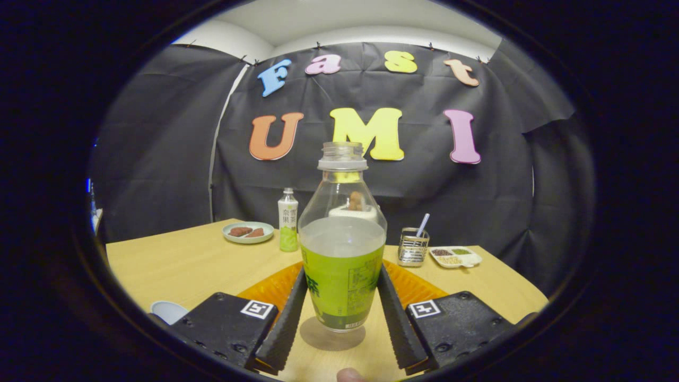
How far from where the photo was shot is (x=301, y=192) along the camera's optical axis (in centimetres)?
73.0

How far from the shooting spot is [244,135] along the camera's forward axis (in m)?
0.799

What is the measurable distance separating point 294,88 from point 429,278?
3.713ft

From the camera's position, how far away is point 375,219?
0.349 feet

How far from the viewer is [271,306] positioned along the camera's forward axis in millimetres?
67

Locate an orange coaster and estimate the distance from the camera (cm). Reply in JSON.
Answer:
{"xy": [271, 289], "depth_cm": 9.1}

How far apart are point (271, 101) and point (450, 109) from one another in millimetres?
961

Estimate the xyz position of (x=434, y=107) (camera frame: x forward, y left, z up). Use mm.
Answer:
(618, -423, 469)

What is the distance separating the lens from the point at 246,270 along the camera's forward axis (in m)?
0.310

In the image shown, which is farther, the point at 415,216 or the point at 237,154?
the point at 237,154

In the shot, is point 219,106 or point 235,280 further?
point 219,106

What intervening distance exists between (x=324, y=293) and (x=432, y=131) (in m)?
0.760

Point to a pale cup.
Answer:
(167, 310)

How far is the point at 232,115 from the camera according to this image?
0.811 metres

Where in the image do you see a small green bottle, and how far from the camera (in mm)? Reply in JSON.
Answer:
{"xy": [288, 220], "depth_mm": 462}

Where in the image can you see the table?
(175, 265)

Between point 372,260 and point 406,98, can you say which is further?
point 406,98

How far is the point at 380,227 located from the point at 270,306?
0.290ft

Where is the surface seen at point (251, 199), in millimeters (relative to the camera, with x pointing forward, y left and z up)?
(777, 469, -29)

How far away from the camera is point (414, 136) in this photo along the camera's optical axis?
0.644 metres

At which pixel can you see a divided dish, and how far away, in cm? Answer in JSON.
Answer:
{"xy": [455, 255], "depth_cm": 40.0}

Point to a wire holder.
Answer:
[412,246]

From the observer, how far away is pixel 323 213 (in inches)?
4.09
